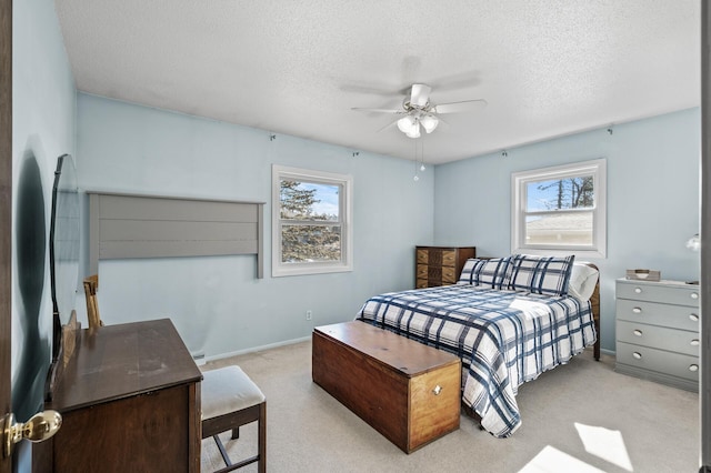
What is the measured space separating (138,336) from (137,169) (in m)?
2.01

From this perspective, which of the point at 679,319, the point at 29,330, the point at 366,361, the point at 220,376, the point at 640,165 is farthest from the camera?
the point at 640,165

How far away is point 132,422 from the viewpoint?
112 cm

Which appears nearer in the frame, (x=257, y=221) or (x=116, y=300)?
(x=116, y=300)

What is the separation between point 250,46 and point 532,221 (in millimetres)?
3762

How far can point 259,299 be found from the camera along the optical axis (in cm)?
385

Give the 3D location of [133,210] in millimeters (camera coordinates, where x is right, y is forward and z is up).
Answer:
(-1947, 3100, 229)

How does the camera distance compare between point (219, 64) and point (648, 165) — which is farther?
point (648, 165)

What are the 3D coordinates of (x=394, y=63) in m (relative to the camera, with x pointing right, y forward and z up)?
(0.27, 2.38, 1.17)

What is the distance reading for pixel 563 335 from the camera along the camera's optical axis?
10.0 ft

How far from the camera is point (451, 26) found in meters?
1.98

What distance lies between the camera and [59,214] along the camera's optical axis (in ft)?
4.40

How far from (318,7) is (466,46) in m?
0.94

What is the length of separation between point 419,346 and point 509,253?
2.66 meters

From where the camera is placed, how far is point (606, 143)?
3.74 meters

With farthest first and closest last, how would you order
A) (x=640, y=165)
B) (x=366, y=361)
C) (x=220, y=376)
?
1. (x=640, y=165)
2. (x=366, y=361)
3. (x=220, y=376)

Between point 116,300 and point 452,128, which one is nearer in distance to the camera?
point 116,300

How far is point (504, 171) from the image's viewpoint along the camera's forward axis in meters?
4.66

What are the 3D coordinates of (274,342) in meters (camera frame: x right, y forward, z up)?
(-0.90, 3.96, -1.19)

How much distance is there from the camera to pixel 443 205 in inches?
216

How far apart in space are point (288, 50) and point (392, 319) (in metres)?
2.19

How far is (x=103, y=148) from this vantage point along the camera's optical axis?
301 cm

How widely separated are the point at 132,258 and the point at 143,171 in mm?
785
